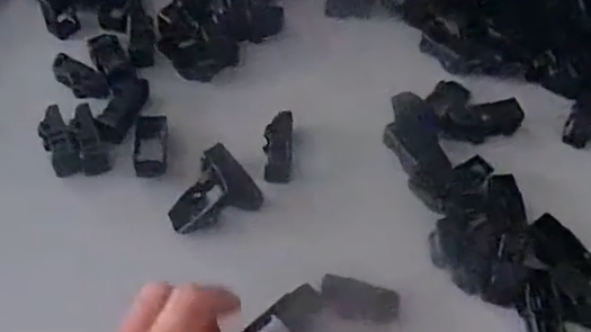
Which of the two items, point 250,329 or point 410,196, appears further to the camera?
point 410,196

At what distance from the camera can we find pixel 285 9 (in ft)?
1.74

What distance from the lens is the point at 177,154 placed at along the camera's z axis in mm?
451

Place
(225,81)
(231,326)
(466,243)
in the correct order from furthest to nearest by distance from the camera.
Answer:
(225,81), (466,243), (231,326)

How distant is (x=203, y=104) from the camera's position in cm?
47.6

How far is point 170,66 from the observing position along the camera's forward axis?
1.587ft

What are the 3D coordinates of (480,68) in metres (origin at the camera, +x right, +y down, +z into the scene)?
(0.137, -0.073, 0.522)

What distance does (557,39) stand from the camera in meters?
0.53

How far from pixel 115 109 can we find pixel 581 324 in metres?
0.33

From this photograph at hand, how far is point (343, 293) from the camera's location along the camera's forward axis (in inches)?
15.48

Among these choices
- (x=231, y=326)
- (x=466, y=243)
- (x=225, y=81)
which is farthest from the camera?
(x=225, y=81)

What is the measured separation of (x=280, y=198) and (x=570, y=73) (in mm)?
244

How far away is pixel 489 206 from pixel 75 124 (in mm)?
278

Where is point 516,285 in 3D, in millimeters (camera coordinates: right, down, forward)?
(132, 73, 414)

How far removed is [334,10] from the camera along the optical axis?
533mm

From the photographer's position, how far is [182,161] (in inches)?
17.73

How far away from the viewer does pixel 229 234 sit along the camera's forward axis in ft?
1.41

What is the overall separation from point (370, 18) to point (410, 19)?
0.03 m

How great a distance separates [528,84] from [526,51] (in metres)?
0.03

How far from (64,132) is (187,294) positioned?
0.17 m

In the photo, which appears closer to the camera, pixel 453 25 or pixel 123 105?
pixel 123 105

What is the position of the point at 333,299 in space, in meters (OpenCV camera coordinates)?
(0.022, 0.079, 0.391)

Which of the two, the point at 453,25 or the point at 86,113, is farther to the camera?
the point at 453,25
